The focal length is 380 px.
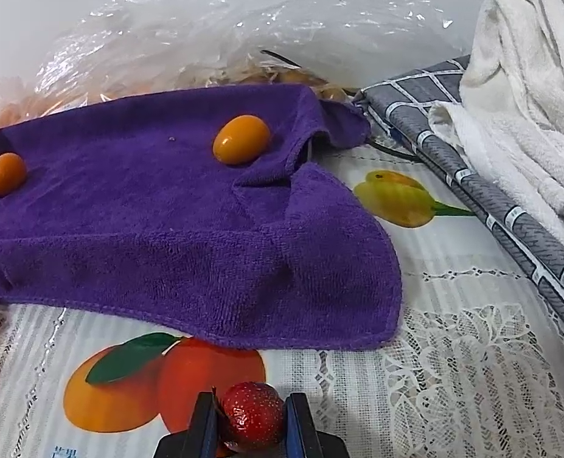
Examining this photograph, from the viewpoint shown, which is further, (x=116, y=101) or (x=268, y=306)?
(x=116, y=101)

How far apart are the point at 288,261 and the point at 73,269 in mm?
97

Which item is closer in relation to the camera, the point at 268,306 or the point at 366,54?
the point at 268,306

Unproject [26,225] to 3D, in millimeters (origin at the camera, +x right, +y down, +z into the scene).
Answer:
(-175, -11, 218)

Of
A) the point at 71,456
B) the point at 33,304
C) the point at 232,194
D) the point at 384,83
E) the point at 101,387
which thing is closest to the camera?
the point at 71,456

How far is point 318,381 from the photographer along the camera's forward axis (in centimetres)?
12.9

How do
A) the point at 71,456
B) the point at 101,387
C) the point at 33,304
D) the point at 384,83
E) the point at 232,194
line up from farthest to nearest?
the point at 384,83, the point at 232,194, the point at 33,304, the point at 101,387, the point at 71,456

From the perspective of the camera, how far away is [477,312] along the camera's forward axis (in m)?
0.152

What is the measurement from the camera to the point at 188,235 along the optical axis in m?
0.140

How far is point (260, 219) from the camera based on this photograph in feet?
0.636

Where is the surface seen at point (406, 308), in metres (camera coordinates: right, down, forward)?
(0.055, 0.033, 0.155)

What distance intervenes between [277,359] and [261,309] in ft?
0.067

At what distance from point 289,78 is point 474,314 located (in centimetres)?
26.7

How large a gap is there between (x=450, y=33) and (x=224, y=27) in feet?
0.681

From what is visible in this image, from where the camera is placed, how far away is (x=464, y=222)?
0.673 ft

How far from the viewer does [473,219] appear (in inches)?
8.16

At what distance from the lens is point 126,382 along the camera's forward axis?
129 mm

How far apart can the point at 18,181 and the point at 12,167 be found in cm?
1.4

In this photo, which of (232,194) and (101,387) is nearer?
(101,387)

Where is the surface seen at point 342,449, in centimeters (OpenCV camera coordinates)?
(1.6, 5.4, 8.1)

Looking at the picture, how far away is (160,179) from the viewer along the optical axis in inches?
9.62

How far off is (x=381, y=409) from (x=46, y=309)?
163 mm

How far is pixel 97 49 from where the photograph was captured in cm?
34.4
